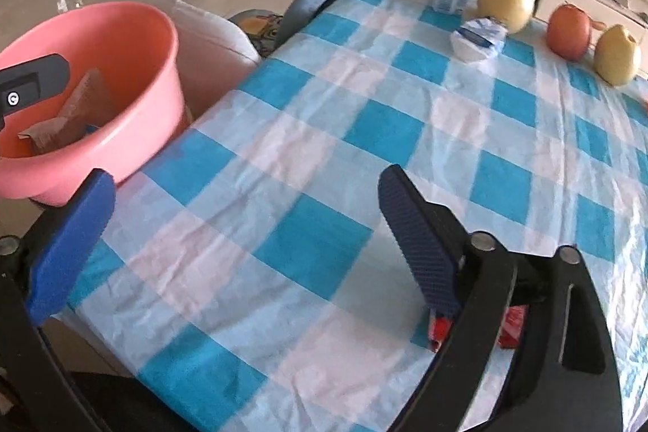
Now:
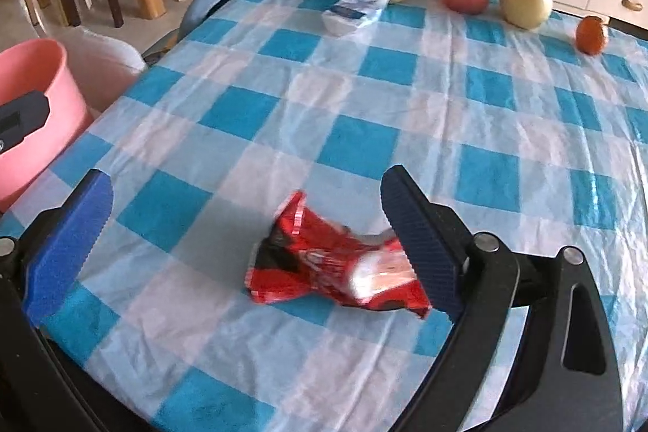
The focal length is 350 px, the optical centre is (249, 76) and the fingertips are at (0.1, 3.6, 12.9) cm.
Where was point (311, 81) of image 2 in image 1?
[451, 108]
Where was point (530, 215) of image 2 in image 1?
[620, 265]
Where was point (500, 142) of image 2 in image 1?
[602, 195]
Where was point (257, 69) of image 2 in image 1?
[395, 84]
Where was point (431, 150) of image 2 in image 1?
[556, 196]
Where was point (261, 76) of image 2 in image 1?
[401, 93]
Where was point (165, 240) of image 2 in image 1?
[322, 285]
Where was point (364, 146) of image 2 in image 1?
[507, 186]
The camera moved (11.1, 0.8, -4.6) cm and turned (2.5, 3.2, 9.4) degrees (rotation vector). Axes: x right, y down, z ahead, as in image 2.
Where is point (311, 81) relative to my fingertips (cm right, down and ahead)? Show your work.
Match in image 1: (451, 108)
Lens distortion: too large to triangulate
Estimated depth: about 33.4 cm
Right of the camera = (x - centre x) * depth / focal length = (311 - 249) * 33.4 / 350 = 5.9 cm
Down from the camera = (y - centre y) * depth / focal length = (81 - 76) * 33.4 / 350 = 0.5 cm
From the fingertips = (right, down, depth) - fingertips = (5.9, 0.5, 33.4) - (0.1, 3.6, 12.9) = (5.8, -3.1, 20.5) cm
Between the fingers? no
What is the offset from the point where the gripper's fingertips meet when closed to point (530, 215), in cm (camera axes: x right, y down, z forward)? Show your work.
Match in image 1: (620, 265)
Lens distortion: too large to triangulate
Estimated depth: about 17.7 cm
Right of the camera: about 20.5 cm
Down from the camera: about 10.2 cm
From the fingertips = (right, down, depth) - fingertips = (20.5, 10.2, 17.7) - (0.1, 3.6, 12.9) = (20.4, 6.6, 4.8) cm
Between the fingers? no
